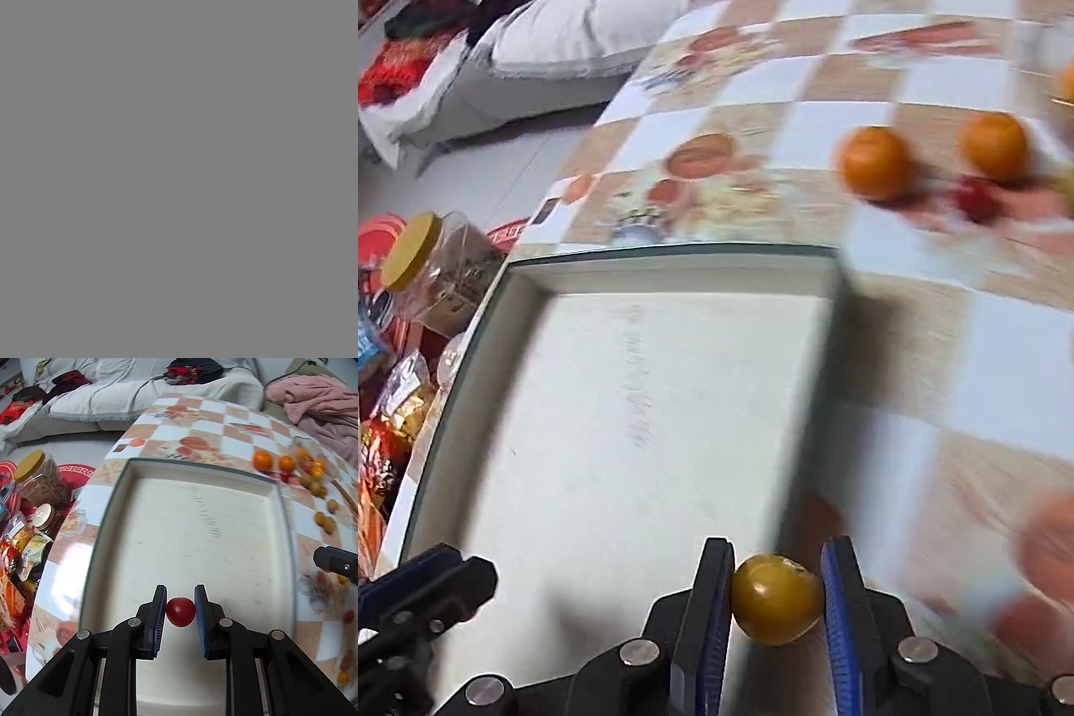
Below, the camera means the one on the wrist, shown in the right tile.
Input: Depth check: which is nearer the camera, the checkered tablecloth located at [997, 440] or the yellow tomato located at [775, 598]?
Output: The yellow tomato
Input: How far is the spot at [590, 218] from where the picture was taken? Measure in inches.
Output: 13.4 inches
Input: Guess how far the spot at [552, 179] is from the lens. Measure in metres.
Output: 1.555 metres
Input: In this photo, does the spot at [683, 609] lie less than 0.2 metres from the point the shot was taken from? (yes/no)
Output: Yes
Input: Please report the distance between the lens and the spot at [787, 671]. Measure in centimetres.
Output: 16.5 centimetres
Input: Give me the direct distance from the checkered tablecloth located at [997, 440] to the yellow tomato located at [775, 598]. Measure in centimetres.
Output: 11.4 centimetres
